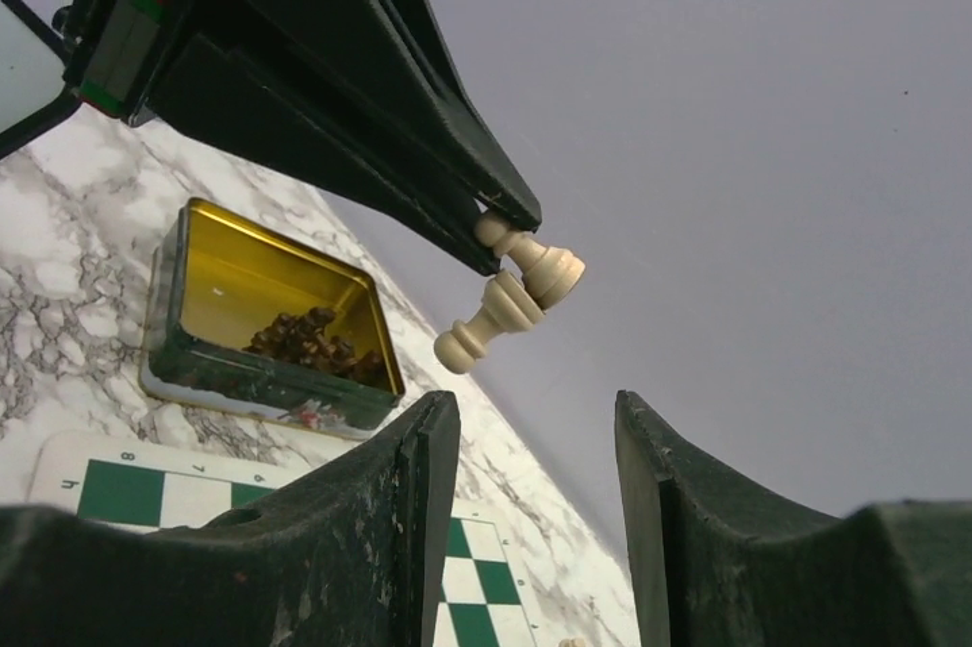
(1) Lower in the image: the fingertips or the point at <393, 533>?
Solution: the point at <393, 533>
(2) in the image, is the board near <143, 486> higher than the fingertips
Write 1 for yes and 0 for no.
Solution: 0
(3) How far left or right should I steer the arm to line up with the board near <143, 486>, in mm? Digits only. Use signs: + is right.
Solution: -221
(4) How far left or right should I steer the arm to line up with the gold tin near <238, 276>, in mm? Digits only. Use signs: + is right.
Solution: -266
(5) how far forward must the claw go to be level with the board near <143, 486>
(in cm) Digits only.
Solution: 5.7
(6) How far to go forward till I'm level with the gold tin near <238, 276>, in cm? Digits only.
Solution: 27.6
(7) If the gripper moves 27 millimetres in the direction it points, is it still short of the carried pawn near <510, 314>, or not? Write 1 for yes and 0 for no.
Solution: 0
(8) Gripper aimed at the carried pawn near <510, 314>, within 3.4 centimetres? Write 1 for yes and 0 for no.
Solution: 1
